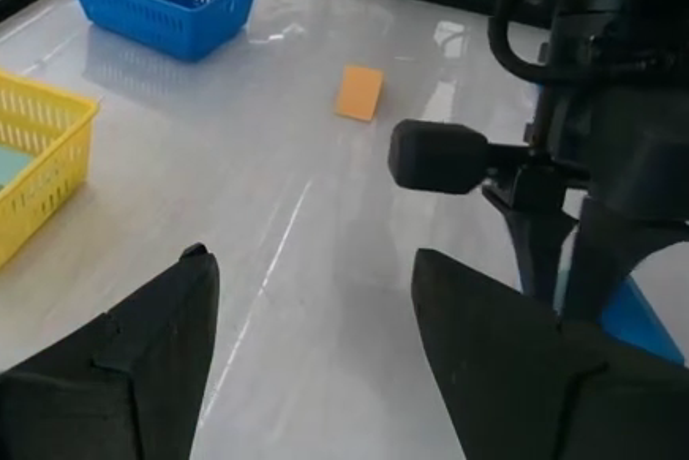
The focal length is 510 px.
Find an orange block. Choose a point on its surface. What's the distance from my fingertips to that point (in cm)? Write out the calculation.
Where the fingertips would meet: at (319, 269), depth ≈ 11.0 cm
Orange block: at (361, 92), depth ≈ 40.8 cm
Ahead = object depth - fingertip depth = 40.8 - 11.0 = 29.8 cm
Right of the fingertips ≈ 6.1 cm
Down from the fingertips ≈ -8.9 cm
Total distance = √(ahead² + right² + down²) = √(29.8² + 6.1² + (-8.9)²) = 31.7 cm
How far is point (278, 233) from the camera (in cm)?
31.9
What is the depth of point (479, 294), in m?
0.08
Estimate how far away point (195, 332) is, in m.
0.09
